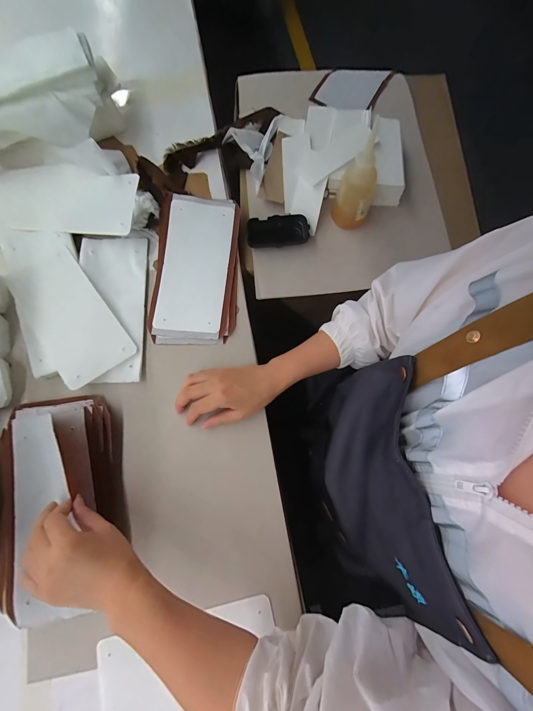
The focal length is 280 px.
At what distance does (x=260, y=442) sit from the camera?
421 millimetres

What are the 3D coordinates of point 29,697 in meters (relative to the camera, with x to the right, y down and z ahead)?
(-0.305, 0.440, 0.358)

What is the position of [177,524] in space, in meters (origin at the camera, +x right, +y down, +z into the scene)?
(-0.128, 0.242, 0.398)

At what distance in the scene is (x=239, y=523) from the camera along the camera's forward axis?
0.400 meters

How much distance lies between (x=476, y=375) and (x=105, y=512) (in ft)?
1.521

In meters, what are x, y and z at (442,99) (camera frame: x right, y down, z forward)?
(0.413, -0.601, 0.652)

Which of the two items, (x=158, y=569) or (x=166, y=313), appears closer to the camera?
(x=158, y=569)

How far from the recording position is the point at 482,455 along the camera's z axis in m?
0.207

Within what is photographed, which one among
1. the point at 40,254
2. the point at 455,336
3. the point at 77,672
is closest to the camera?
the point at 455,336

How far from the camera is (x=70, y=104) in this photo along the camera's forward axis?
1.478 feet

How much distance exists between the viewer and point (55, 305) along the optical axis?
44.9 cm

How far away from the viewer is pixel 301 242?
20.09 inches

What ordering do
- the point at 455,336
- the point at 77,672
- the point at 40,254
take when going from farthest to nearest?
the point at 40,254, the point at 77,672, the point at 455,336

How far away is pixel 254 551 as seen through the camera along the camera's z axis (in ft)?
1.274

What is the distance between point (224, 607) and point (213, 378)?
30.2 cm

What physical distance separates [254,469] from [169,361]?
215mm

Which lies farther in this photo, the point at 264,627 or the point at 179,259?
the point at 179,259

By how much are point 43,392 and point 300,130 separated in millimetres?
643

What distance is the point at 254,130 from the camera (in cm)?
54.9

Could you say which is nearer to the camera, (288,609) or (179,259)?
(288,609)

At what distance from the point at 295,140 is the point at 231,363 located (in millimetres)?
431

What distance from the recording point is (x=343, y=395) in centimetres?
36.4

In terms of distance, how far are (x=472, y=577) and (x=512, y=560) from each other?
0.121 feet
